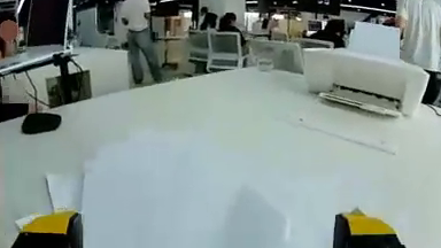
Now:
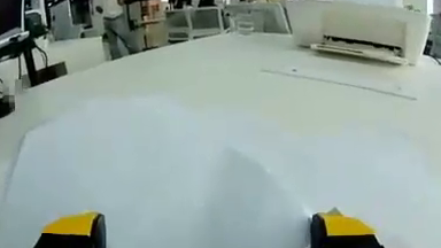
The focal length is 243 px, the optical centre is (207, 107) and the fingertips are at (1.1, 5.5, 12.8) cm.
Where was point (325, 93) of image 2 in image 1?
[321, 145]
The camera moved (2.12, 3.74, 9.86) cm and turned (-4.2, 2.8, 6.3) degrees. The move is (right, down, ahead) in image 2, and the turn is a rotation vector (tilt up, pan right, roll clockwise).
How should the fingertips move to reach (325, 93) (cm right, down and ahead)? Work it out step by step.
Same point in image 1: (321, 145)
Lens distortion: too large to triangulate
Depth ≈ 31.7 cm
Right of the camera ≈ 16.9 cm
Down from the camera ≈ -2.1 cm
Offset = (right, down, depth) − fingertips = (16.9, -2.1, 31.7) − (1.1, 5.5, 12.8) = (15.8, -7.6, 18.9) cm
Between the fingers? no
